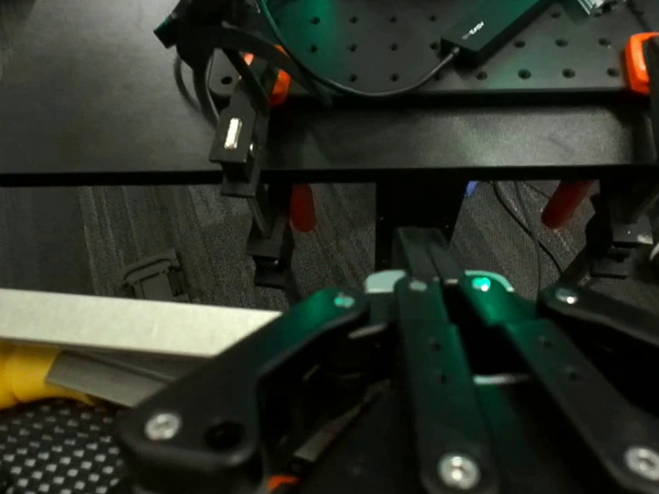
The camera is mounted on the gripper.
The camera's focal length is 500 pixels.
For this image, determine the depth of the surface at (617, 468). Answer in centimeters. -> Its depth is about 6.6cm.
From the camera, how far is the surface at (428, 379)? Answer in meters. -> About 0.086m.
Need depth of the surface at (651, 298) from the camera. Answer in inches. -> 45.0in from the camera.
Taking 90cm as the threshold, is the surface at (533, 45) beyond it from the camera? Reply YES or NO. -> NO
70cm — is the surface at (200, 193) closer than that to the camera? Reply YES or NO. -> NO
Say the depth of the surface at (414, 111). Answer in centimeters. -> 40.3cm or so.
